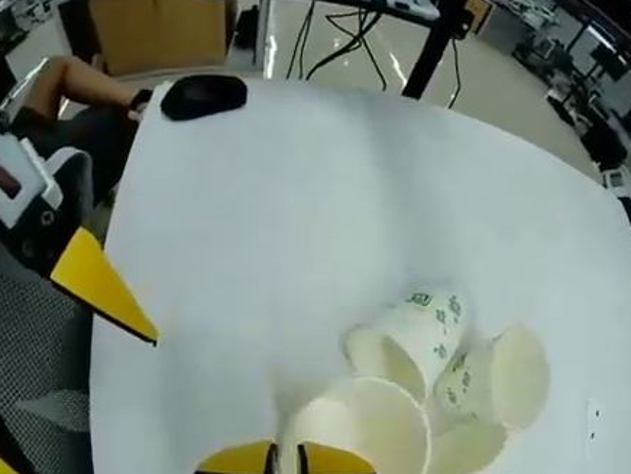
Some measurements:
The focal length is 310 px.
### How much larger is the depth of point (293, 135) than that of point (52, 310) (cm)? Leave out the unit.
14.9

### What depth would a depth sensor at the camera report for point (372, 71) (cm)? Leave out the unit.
174.7

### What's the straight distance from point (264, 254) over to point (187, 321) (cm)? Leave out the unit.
8.2

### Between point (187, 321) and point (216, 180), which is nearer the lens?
point (187, 321)

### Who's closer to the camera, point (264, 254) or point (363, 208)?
point (264, 254)

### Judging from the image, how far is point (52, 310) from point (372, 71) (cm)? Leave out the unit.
202.9

